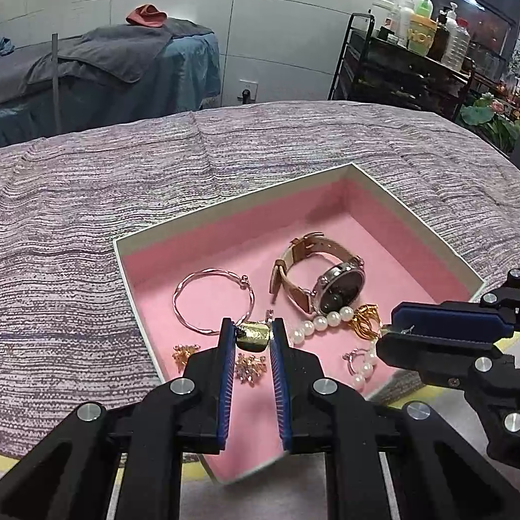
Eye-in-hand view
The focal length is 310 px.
[INFO] the watch at 338,287 width (real): 60 millimeters
[INFO] the watch at 338,287 distance from lens: 182 millimeters
